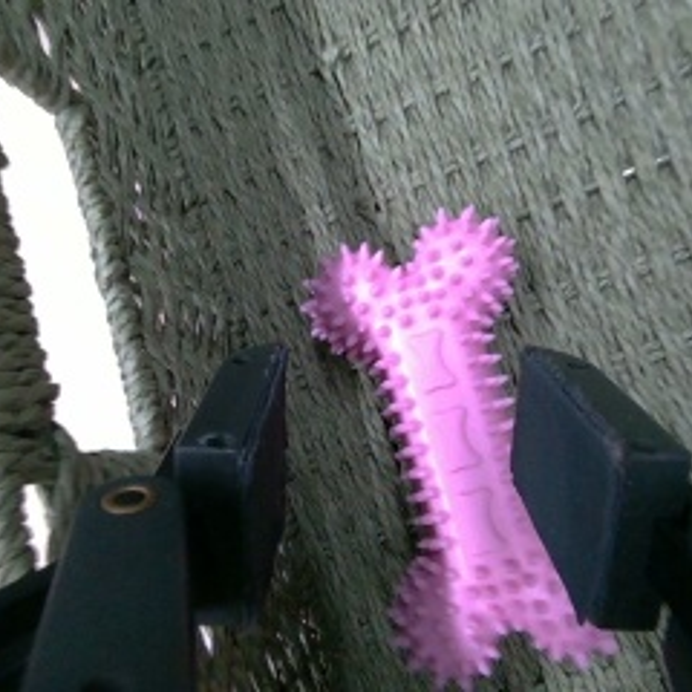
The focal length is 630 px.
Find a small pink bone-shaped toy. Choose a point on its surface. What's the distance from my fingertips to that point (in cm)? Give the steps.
Where the fingertips would meet: pixel (388, 382), depth ≈ 11.2 cm
Small pink bone-shaped toy: pixel (405, 318), depth ≈ 16.3 cm
Forward = object depth - fingertip depth = 16.3 - 11.2 = 5.1 cm
Right of the fingertips ≈ 0.8 cm
Down from the fingertips ≈ -1.4 cm
Distance = √(forward² + right² + down²) = √(5.1² + 0.8² + (-1.4)²) = 5.3 cm
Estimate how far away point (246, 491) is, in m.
0.071
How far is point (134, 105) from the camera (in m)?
0.188
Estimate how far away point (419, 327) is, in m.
0.163
